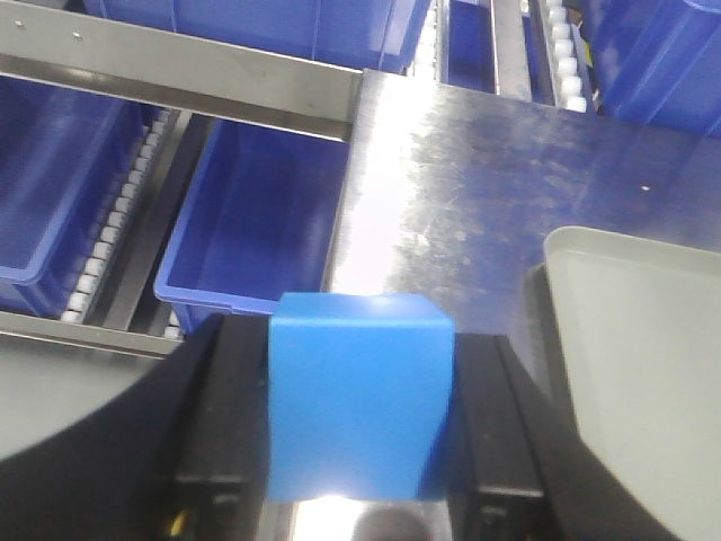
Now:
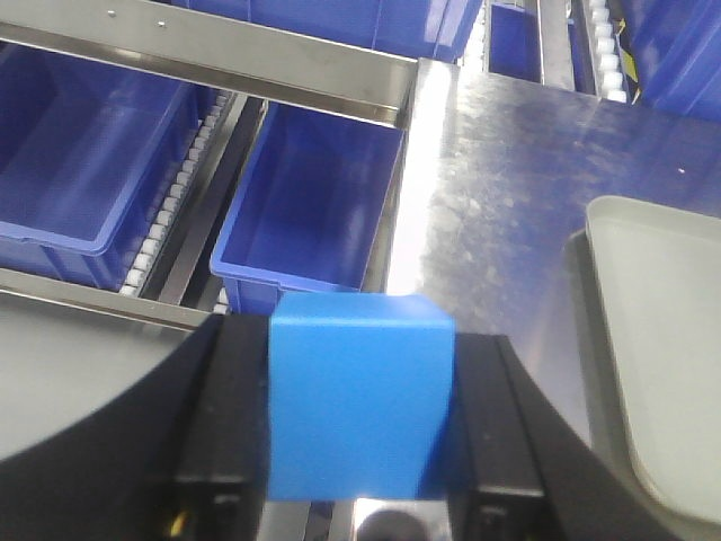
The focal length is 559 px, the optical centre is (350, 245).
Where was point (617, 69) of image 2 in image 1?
[576, 73]
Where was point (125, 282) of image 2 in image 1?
[68, 307]
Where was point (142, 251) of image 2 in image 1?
[85, 273]
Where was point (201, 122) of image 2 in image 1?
[147, 129]
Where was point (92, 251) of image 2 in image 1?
[26, 280]
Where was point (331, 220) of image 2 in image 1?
[289, 230]
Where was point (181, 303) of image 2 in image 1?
[129, 329]
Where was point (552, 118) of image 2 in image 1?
[507, 134]
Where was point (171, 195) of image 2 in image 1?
[117, 209]
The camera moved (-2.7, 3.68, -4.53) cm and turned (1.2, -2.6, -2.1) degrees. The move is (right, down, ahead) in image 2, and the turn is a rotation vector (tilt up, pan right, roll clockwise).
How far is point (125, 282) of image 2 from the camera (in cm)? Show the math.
Same point in image 1: (68, 307)
Lens distortion: small
Without the rotation = (68, 307) rotated by (-1.2, 2.6, 2.1) degrees = (96, 308)
Parallax in x = 96 − 125 = -29 px
Pixels from centre = 96 − 350 = -254 px
Depth = (focal length × move right − pixels from centre × move ahead) ÷ parallax = (559 × (-2.7) − (-254) × (-4.53)) ÷ (-29) = (-1509.3 − 1150.62) ÷ (-29) = -2659.92 ÷ (-29) = 91.7 cm
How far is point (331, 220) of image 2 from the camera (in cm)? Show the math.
Same point in image 1: (289, 230)
Lens distortion: small
Without the rotation = (289, 230) rotated by (-1.2, 2.6, 2.1) degrees = (315, 240)
Parallax in y = 240 − 220 = 20 px
Pixels from centre = 240 − 245 = -5 px
Depth = (focal length × move down − pixels from centre × move ahead) ÷ parallax = (559 × 3.68 − (-5) × (-4.53)) ÷ 20 = (2057.12 − 22.65) ÷ 20 = 2034.47 ÷ 20 = 101.7 cm
